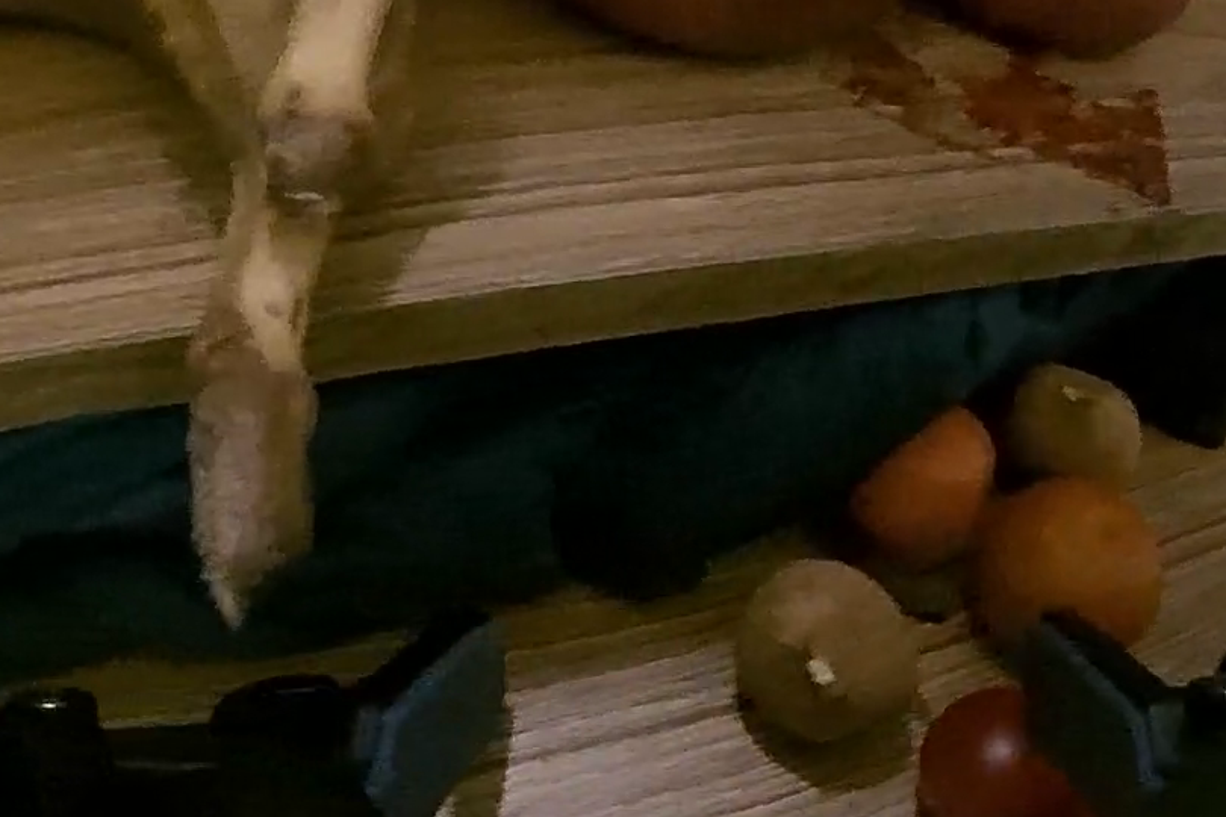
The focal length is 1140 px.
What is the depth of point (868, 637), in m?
0.16
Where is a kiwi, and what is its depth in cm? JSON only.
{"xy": [828, 652], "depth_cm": 15.7}
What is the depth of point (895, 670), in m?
0.16
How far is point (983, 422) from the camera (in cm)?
20.8
